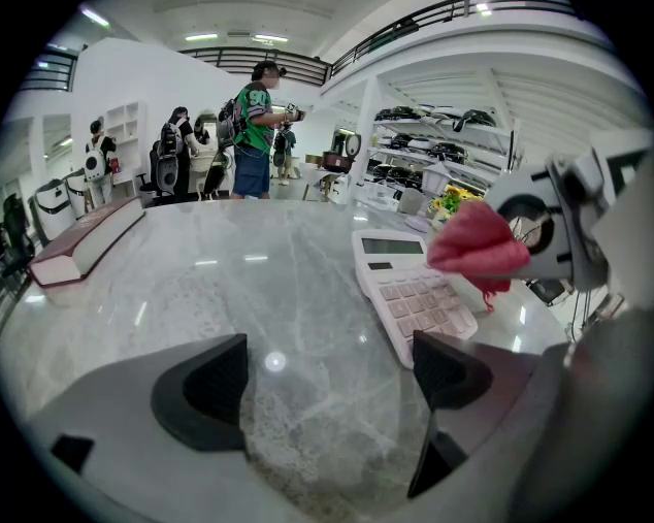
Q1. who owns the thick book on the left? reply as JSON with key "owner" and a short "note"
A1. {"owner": null, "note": "can't tell who owns the book from a photo"}

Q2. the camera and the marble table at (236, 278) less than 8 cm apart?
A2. no

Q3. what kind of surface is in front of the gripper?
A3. It's a glossy grey tabletop with a marble-like pattern.

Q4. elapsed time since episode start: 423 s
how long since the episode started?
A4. It has been 423 s since the episode started.

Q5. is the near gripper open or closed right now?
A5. The gripper is open, with a wide gap between its jaws.

